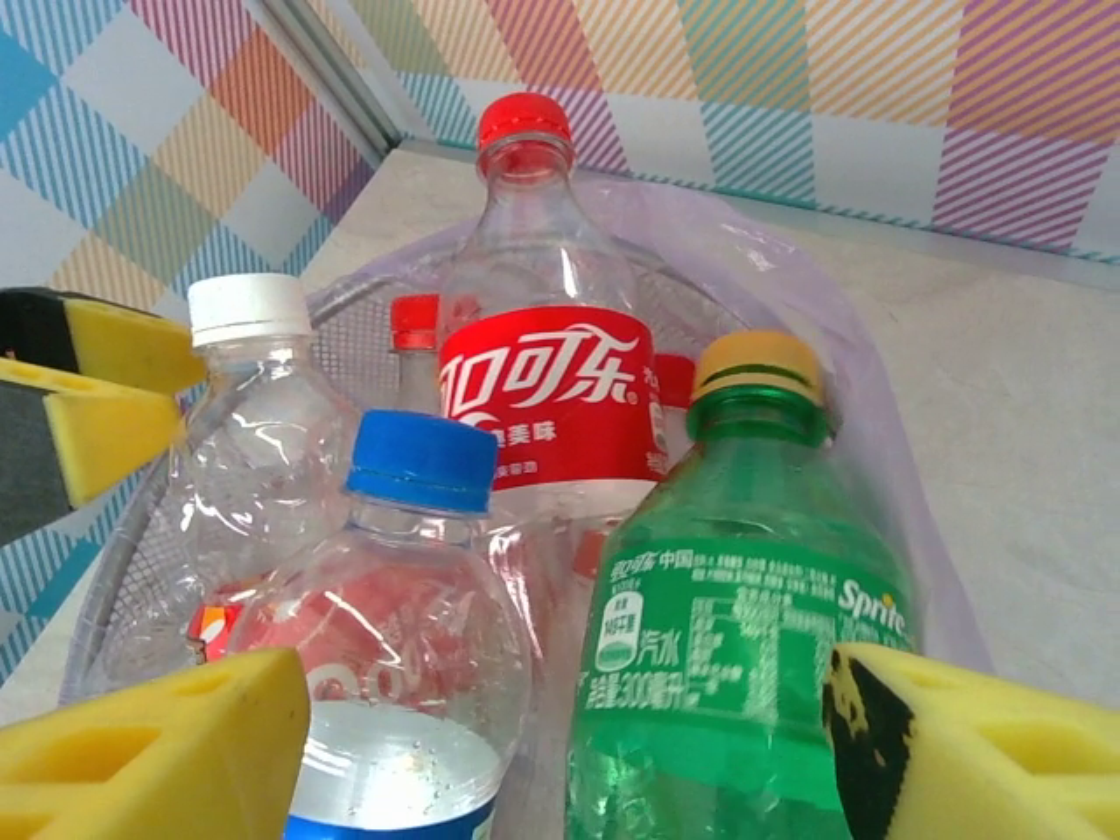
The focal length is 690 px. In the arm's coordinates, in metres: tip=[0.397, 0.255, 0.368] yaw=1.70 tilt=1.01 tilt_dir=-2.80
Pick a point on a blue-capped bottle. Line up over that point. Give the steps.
Blue-capped bottle: at (398, 620)
Going straight down, the gripper lands at: (630, 713)
Offset right in the image ≈ -0.040 m
Offset up in the image ≈ 0.016 m
Image right, in the arm's axes = (cos(yaw), sin(yaw)) = (cos(1.70), sin(1.70)) = (-0.129, 0.992)
Image up, in the arm's axes = (-sin(yaw), cos(yaw)) = (-0.992, -0.129)
Move = offset right · image right + offset up · image up = -0.040 · (-0.129, 0.992) + 0.016 · (-0.992, -0.129) = (-0.011, -0.042) m
New position = tip + move = (0.397, 0.255) + (-0.011, -0.042) = (0.386, 0.213) m
Length of the move = √((-0.011)² + (-0.042)²) = 0.043 m
Already lined up (within 0.02 m)? 0.043 ≥ 0.02, so no
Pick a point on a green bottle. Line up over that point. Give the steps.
Green bottle: at (748, 567)
Going straight down, the gripper lands at: (630, 713)
Offset right in the image ≈ 0.024 m
Offset up in the image ≈ 0.024 m
Image right, in the arm's axes = (cos(yaw), sin(yaw)) = (cos(1.70), sin(1.70)) = (-0.129, 0.992)
Image up, in the arm's axes = (-sin(yaw), cos(yaw)) = (-0.992, -0.129)
Move = offset right · image right + offset up · image up = 0.024 · (-0.129, 0.992) + 0.024 · (-0.992, -0.129) = (-0.027, 0.021) m
New position = tip + move = (0.397, 0.255) + (-0.027, 0.021) = (0.370, 0.276) m
Length of the move = √((-0.027)² + 0.021²) = 0.034 m
Already lined up (within 0.02 m)? 0.034 ≥ 0.02, so no
